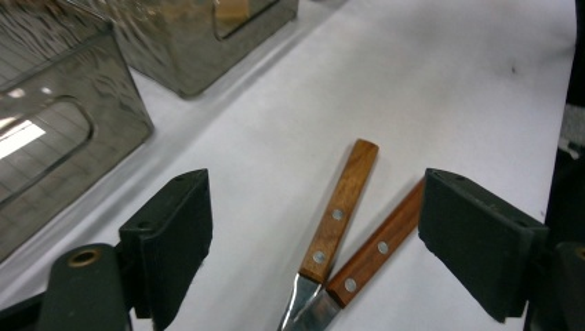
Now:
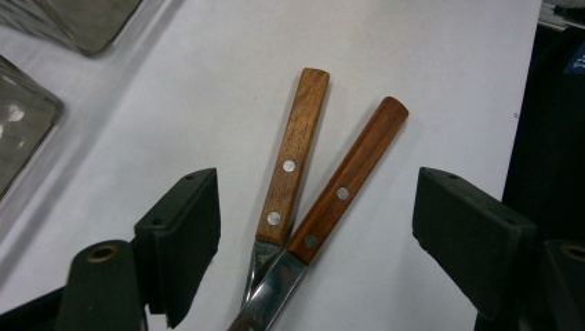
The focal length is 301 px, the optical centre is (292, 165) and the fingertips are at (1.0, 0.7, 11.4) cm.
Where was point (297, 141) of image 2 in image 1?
[346, 195]
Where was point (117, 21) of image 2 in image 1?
[212, 76]
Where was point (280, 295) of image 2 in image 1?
out of view
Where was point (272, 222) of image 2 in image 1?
[317, 260]
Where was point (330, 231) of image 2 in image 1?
[368, 280]
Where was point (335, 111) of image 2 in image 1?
[380, 178]
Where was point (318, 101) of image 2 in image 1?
[367, 166]
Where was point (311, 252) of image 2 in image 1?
[349, 295]
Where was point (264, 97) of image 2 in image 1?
[319, 155]
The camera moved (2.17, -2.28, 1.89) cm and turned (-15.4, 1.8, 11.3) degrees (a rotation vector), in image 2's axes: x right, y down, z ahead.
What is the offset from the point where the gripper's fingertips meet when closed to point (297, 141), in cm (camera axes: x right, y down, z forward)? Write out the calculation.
Match in image 1: (346, 195)
Lens distortion: small
Without the rotation = (346, 195) rotated by (15.4, -1.8, -11.3) degrees = (334, 104)
Disparity in x = 334 - 297 = 37 px
Pixels from centre = 334 - 292 = 42 px
Depth = (focal length * move right - pixels from centre * move ahead) / disparity = (301 * 2.17 - 42 * 1.89) / 37 = (653.17 - 79.38) / 37 = 573.79 / 37 = 15.5 cm
Right of the camera = (x - centre x) * depth / focal length = (297 - 292) * 15.5 / 301 = 0.3 cm
Down from the camera = (y - centre y) * depth / focal length = (141 - 165) * 15.5 / 301 = -1.2 cm
From the fingertips = (right, down, depth) - fingertips = (0.3, -1.2, 15.5) - (1.0, 0.7, 11.4) = (-0.7, -1.9, 4.1) cm
Is that point where the fingertips would close? no
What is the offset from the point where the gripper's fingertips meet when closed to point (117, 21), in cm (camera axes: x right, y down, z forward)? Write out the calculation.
Match in image 1: (212, 76)
Lens distortion: small
Without the rotation = (212, 76) rotated by (15.4, -1.8, -11.3) degrees = (165, -1)
Disparity in x = 165 - 117 = 48 px
Pixels from centre = 165 - 292 = -127 px
Depth = (focal length * move right - pixels from centre * move ahead) / disparity = (301 * 2.17 - (-127) * 1.89) / 48 = (653.17 - (-240.03)) / 48 = 893.2 / 48 = 18.6 cm
Right of the camera ≈ -10.9 cm
Down from the camera ≈ -9.1 cm
From the fingertips = (right, down, depth) - fingertips = (-10.9, -9.1, 18.6) - (1.0, 0.7, 11.4) = (-11.9, -9.8, 7.2) cm
Is that point where the fingertips would close? no
